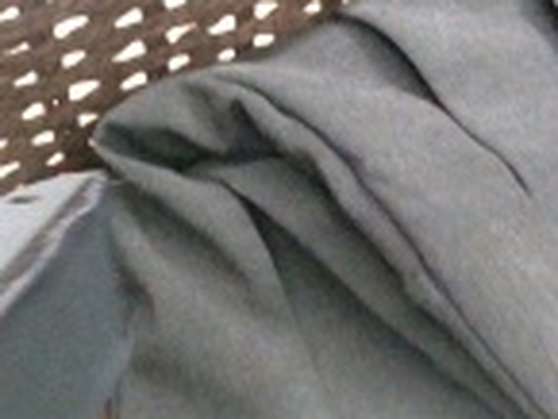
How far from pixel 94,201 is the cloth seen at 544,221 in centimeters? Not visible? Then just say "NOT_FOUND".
13.5 centimeters
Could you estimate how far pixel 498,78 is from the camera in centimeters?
23.0 centimeters
